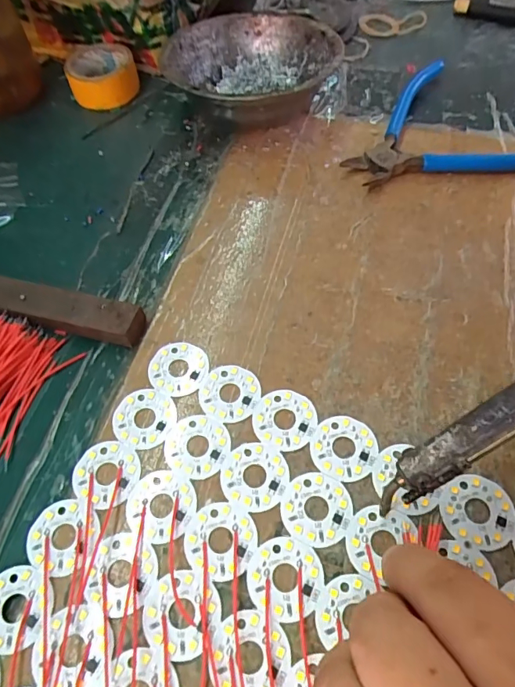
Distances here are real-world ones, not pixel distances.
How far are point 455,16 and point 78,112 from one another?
1.130 ft

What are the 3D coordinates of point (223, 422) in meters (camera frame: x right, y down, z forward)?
(-0.017, 0.038, 0.226)

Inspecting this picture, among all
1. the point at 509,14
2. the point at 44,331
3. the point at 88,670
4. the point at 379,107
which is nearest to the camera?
the point at 88,670

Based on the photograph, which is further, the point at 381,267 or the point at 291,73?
the point at 291,73

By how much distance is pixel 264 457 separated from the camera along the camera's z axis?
0.217 m

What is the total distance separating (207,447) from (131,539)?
51mm

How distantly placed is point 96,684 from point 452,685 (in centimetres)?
13.3

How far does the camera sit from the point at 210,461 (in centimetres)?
21.6

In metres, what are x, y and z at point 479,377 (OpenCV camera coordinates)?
(0.112, 0.017, 0.235)

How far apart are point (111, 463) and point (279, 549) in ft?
0.283

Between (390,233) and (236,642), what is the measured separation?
0.230 m

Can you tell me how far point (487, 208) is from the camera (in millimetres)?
295

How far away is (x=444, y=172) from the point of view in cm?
31.1

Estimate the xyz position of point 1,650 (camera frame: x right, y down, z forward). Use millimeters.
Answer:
(-100, 120, 182)

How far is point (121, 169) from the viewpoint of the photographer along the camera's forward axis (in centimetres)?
33.3

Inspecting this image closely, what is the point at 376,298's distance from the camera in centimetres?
26.1

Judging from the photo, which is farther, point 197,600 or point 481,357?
point 481,357

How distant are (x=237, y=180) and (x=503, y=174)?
0.177 m

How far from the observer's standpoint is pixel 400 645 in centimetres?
12.4

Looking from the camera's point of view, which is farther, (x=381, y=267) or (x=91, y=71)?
(x=91, y=71)

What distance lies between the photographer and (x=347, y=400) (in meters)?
0.231

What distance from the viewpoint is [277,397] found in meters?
0.232

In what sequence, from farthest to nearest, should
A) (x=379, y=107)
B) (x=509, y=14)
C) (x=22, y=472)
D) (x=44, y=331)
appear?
(x=509, y=14), (x=379, y=107), (x=44, y=331), (x=22, y=472)
